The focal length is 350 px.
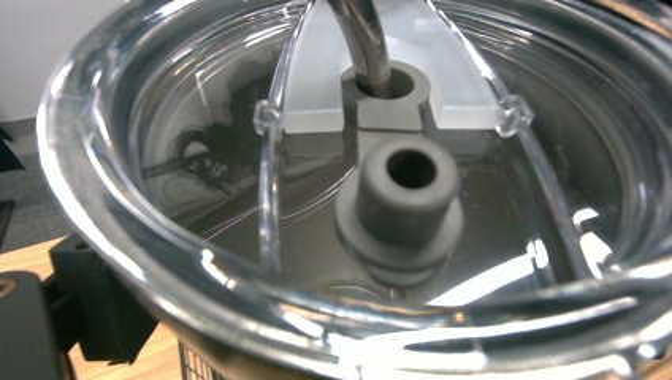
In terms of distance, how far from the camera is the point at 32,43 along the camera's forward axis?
1.260 meters

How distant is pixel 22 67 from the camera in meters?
1.292

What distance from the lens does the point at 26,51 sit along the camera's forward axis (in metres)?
1.266

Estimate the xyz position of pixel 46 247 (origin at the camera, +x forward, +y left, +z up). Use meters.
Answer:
(0.337, 0.285, -0.057)

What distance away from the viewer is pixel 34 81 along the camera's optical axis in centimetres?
133.2

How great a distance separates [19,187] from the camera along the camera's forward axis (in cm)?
122.6

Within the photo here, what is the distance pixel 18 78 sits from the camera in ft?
4.287

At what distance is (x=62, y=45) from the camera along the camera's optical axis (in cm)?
130.0

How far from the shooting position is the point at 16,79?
1307 millimetres

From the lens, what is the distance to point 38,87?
4.438 feet
